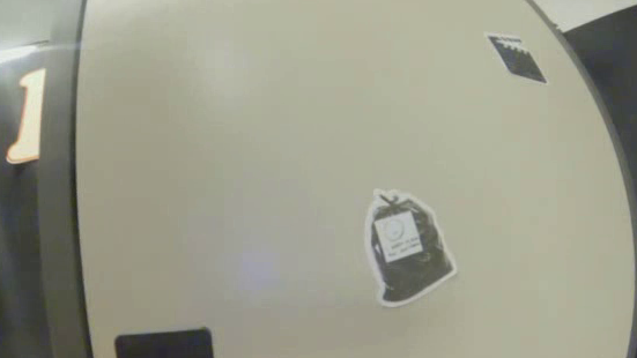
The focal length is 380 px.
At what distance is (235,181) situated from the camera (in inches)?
5.31

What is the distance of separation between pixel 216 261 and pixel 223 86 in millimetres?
80

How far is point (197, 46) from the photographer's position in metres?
0.152

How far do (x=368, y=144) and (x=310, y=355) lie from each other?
94 mm

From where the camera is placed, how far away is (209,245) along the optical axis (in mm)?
126

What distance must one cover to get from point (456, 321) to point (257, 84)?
13.3 cm

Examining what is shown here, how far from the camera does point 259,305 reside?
0.401 ft

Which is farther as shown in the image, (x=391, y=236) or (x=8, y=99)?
(x=8, y=99)

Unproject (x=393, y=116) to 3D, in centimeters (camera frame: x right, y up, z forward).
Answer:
(3.3, 3.2, 15.8)

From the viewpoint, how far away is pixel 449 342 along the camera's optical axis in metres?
0.134

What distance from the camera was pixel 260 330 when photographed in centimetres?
11.9

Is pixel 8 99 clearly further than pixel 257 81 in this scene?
Yes

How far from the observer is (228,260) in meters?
0.125

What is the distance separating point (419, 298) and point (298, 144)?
0.264 feet

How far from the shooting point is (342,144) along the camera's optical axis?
0.487ft

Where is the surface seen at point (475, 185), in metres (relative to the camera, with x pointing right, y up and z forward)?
(0.069, 0.001, 0.158)

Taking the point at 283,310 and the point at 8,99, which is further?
the point at 8,99

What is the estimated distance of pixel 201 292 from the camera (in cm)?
12.0

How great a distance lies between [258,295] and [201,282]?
21 millimetres

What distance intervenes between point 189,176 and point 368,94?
8.4 cm

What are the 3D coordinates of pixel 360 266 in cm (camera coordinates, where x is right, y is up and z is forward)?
(1.6, -3.5, 13.4)
